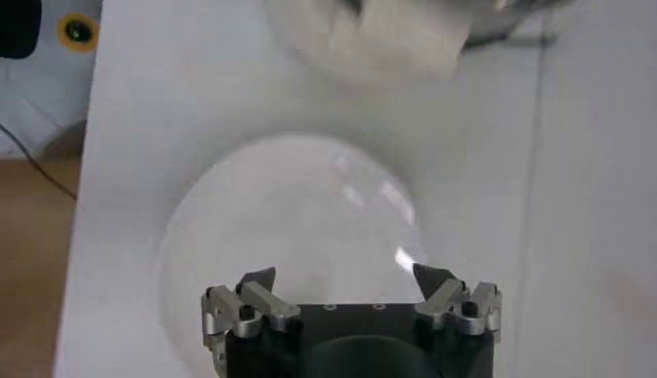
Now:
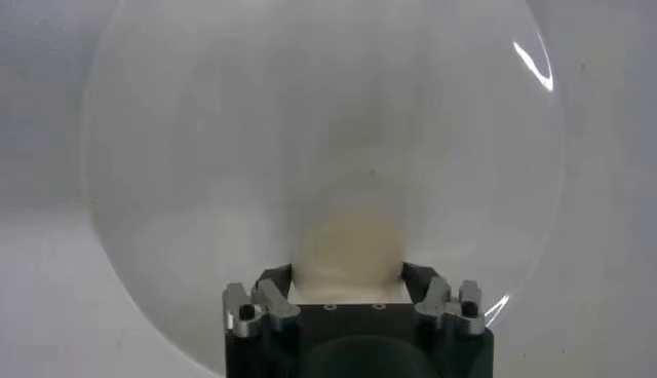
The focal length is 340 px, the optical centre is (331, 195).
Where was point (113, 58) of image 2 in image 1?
[183, 211]
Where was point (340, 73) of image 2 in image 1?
[299, 221]
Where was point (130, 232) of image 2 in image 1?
[172, 301]
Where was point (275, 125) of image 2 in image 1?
[260, 247]
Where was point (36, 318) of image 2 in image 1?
[106, 347]
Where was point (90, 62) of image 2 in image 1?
[167, 207]
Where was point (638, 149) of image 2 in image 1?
[474, 272]
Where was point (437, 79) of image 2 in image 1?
[354, 227]
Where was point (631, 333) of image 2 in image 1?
out of view
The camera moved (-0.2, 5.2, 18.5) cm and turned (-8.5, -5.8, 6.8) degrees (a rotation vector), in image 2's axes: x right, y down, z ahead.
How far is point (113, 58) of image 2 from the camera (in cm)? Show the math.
Match in image 1: (183, 211)
Lens distortion: small
With the camera's turn undone = (183, 211) rotated by (8.5, 5.8, -6.8) degrees = (222, 176)
Shift in y = 176 - 58 = 118 px
Pixels from centre = 176 - 195 = -19 px
Depth = (focal length × move down - pixels from centre × move ahead) / shift = (340 × 5.2 - (-19) × 18.5) / 118 = (1768 - (-351.5)) / 118 = 2119.5 / 118 = 18.0 cm
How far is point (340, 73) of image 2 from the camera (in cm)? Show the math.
Match in image 1: (299, 221)
Lens distortion: small
With the camera's turn undone = (299, 221) rotated by (8.5, 5.8, -6.8) degrees = (334, 172)
Shift in y = 172 - 73 = 99 px
Pixels from centre = 172 - 195 = -23 px
Depth = (focal length × move down - pixels from centre × move ahead) / shift = (340 × 5.2 - (-23) × 18.5) / 99 = (1768 - (-425.5)) / 99 = 2193.5 / 99 = 22.2 cm
